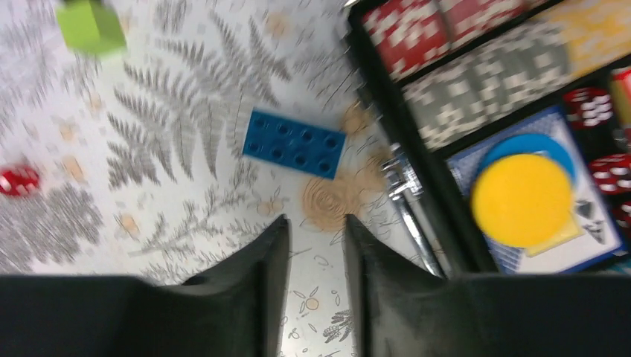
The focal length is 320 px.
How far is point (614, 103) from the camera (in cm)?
17.2
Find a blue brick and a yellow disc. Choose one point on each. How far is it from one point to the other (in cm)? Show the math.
Blue brick: pixel (303, 146), depth ~ 21.0 cm
Yellow disc: pixel (522, 189), depth ~ 16.7 cm
Offset in the image plane ~ 12.0 cm
Depth offset = 21.0 - 16.7 = 4.3 cm
Straight-line distance = sqrt(offset in the image plane**2 + depth offset**2) = sqrt(12.0**2 + 4.3**2) = 12.7 cm
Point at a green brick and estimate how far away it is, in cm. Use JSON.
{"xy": [88, 22], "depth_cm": 19.9}
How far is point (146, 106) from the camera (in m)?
0.228
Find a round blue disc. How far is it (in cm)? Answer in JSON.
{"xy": [539, 144], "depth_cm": 16.9}
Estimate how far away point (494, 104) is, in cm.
15.9
